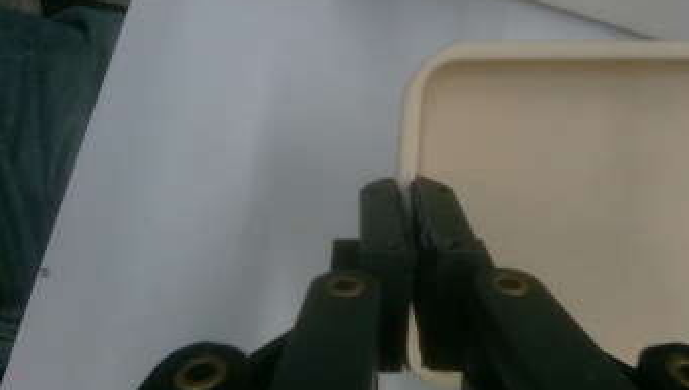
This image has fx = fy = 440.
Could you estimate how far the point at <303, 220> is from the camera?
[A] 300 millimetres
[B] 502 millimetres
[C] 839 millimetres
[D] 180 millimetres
[D]
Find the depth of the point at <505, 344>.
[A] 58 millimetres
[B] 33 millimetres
[A]
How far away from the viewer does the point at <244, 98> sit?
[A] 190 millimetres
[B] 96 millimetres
[A]
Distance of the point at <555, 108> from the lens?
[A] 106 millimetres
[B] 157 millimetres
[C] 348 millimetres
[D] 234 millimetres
[A]
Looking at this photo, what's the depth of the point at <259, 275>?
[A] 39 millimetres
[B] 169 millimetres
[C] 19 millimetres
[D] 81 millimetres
[B]
